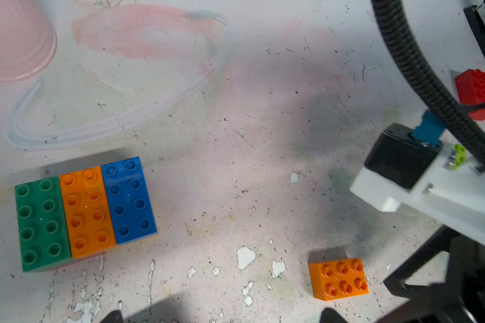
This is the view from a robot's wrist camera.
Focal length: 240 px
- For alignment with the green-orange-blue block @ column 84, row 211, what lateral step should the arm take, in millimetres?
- 108 millimetres left.
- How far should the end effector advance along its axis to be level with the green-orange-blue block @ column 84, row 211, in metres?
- Approximately 0.095 metres.
